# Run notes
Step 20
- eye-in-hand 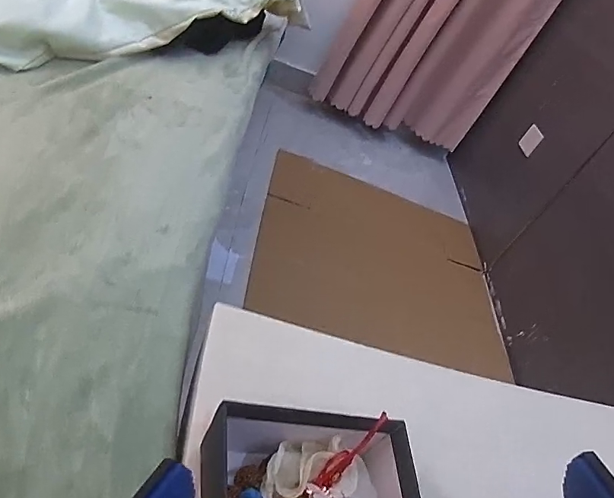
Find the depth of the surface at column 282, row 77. 170.4 cm
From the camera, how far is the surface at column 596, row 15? 116.4 cm
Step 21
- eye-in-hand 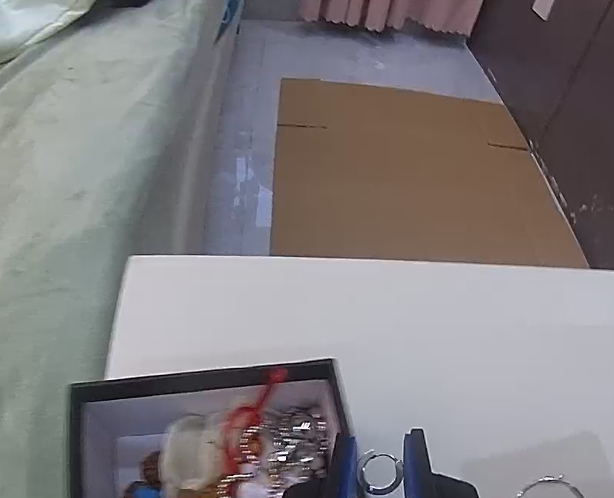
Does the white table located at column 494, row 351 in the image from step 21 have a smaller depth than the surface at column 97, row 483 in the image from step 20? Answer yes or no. no
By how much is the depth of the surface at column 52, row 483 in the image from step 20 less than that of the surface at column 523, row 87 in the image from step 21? 102.3 cm
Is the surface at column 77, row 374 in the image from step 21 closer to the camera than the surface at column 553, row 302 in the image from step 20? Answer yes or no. yes
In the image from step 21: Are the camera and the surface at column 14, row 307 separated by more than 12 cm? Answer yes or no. yes
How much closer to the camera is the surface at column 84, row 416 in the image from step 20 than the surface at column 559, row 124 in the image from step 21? 81.2 cm
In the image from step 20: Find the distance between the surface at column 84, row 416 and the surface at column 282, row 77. 164.6 cm
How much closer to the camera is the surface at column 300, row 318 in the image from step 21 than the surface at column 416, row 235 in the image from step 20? 110.8 cm
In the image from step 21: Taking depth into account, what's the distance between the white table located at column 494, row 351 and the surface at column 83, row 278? 25.2 cm
